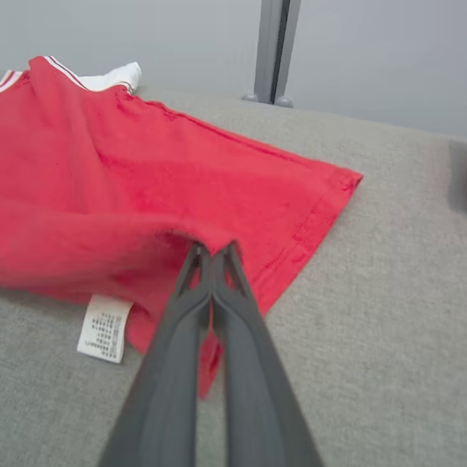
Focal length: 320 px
Which way must the camera pan, left or right, for the garment near (50, 185) to leave the frame without ever passing the middle?
Answer: right
The garment near (50, 185) would end up on which side, right or left, if the picture were turned through 180°?
Answer: right
